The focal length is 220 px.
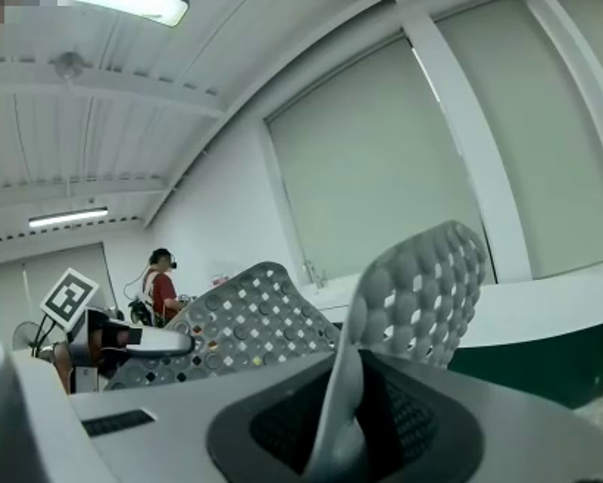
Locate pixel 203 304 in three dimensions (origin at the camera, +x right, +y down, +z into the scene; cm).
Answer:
(-13.0, 8.0, 28.8)

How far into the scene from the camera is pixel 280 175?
7.412ft

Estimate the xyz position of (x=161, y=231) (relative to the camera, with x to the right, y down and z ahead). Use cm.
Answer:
(-285.0, -18.9, 435.5)

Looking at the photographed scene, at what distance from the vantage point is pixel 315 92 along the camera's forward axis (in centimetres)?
187.3

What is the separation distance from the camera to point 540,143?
0.826m

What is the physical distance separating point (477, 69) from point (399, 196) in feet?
3.668

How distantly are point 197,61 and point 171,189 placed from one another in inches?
89.71

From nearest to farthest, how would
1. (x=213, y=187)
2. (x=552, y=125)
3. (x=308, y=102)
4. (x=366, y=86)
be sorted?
(x=552, y=125) → (x=366, y=86) → (x=308, y=102) → (x=213, y=187)

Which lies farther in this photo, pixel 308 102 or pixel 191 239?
pixel 191 239

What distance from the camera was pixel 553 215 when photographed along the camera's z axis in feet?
2.752

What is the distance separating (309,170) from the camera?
6.637 ft

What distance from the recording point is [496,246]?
103.3 centimetres

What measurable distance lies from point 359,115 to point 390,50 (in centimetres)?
61.9

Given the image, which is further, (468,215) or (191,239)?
(191,239)

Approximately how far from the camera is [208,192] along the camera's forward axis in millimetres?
2907

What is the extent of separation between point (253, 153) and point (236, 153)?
31.2cm

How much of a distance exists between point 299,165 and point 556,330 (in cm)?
220.9

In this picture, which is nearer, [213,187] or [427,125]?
[427,125]

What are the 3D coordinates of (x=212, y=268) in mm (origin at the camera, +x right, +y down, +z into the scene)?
(-1237, 369, 3095)

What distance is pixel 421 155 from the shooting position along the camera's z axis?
1374 millimetres

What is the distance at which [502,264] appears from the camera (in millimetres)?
1020

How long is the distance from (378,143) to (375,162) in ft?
0.505

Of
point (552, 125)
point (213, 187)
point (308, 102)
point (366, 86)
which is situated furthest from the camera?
point (213, 187)
